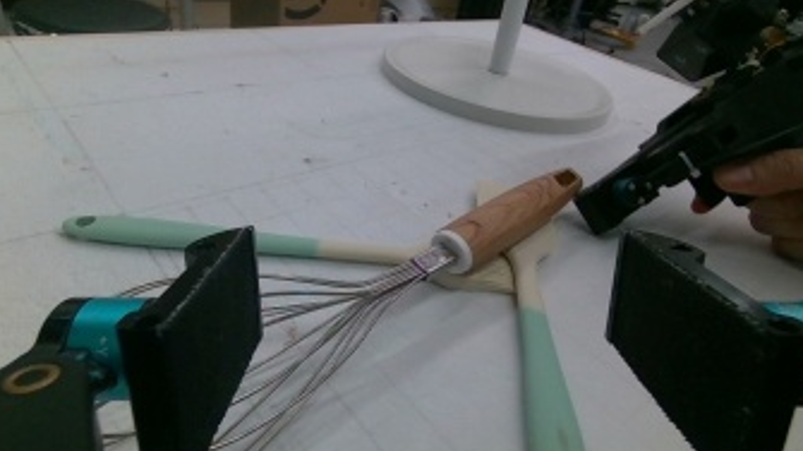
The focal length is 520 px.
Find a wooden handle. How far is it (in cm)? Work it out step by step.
Location: (492, 226)
Endpoints: (499, 195), (524, 238)
Apparent size = √((524 − 499)² + (238 − 195)²) = 50 px
True size ≈ 2.4 cm
Depth = focal length × true size / apparent size = 520 × 2.4 / 50 = 25.0 cm
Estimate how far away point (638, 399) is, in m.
0.195
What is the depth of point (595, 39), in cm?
337.2
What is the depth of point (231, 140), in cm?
30.9
